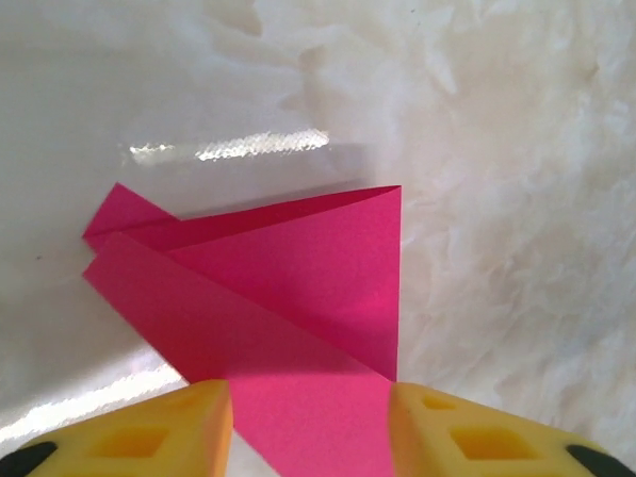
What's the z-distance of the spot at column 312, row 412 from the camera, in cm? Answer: Roughly 9.4 cm from the viewpoint.
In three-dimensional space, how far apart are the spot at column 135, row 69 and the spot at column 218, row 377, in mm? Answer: Around 67 mm.
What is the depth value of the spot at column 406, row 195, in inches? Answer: Maybe 5.4 in.
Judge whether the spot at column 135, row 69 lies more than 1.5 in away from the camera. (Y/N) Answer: Y
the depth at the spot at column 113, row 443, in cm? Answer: Maybe 6.8 cm.
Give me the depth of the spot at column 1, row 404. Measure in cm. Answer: Estimated at 9.0 cm.
